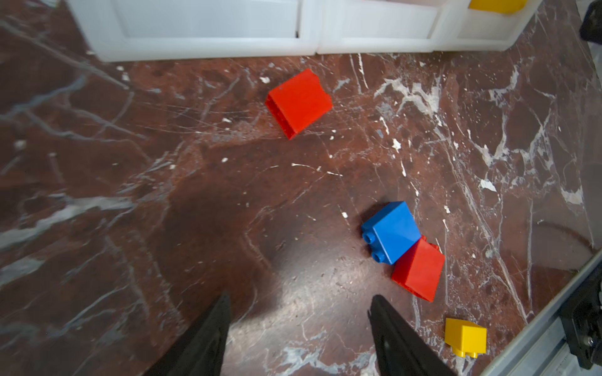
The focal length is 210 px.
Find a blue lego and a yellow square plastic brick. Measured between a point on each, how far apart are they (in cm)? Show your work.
Blue lego: at (392, 232), depth ≈ 16.4 cm
Yellow square plastic brick: at (465, 334), depth ≈ 17.9 cm
Gap across the image ≈ 10.9 cm
Depth gap = 17.9 − 16.4 = 1.5 cm
Distance = √(gap across the image² + depth gap²) = √(10.9² + 1.5²) = 11.0 cm
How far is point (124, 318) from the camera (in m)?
0.115
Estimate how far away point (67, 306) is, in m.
0.107
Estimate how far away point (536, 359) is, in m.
0.232
